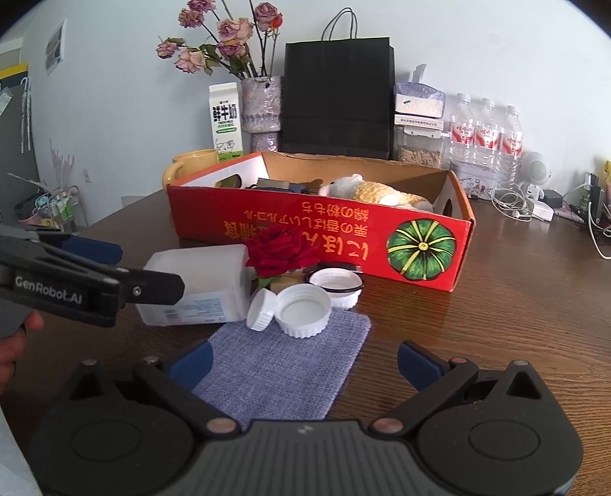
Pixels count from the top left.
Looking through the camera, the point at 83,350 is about 17.5 cm away.
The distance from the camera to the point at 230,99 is 57.1 cm.
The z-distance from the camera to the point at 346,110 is 54.1 cm.
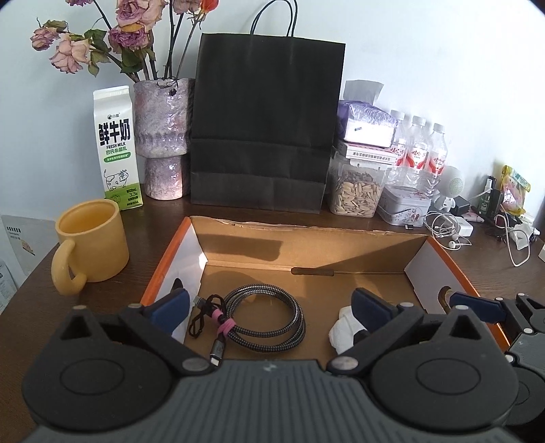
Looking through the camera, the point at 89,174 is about 55.6 cm away.
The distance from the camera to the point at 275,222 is 45.3 cm.
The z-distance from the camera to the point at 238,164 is 45.1 cm.
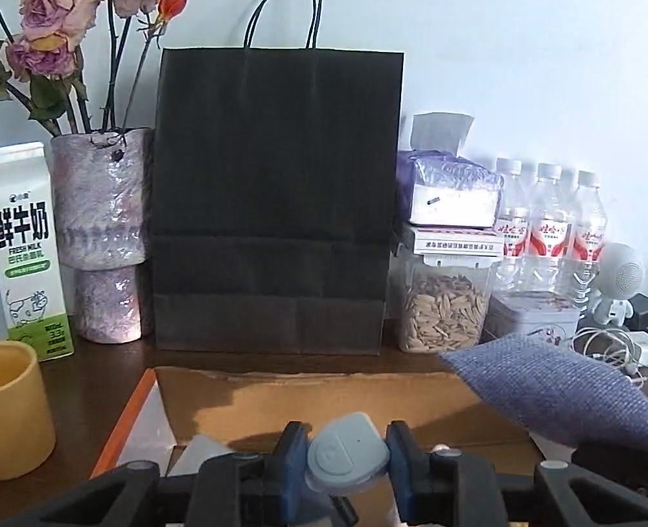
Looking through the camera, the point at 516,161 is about 57.3 cm away.
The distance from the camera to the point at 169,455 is 32.9 cm.
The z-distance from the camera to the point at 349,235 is 50.1 cm.
